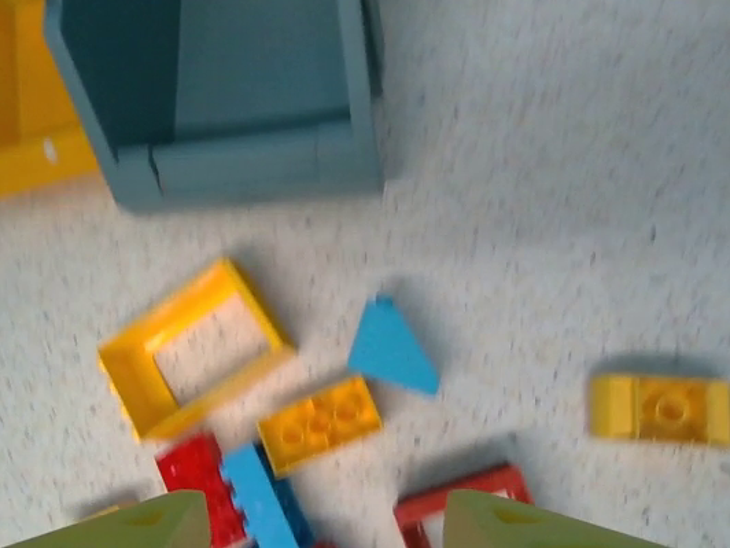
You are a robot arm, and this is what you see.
Suppose the camera faces due south. Is the blue wedge on the west or east side of the single yellow brick at (x=659, y=408)? east
If you stuck a marker halfway between the blue wedge and the single yellow brick at (x=659, y=408), which side of the marker would the single yellow brick at (x=659, y=408) be on, left or right? right
Looking at this photo's reflection in a mirror, which side of the picture is the grey bin at (x=233, y=168) on, right or left? right
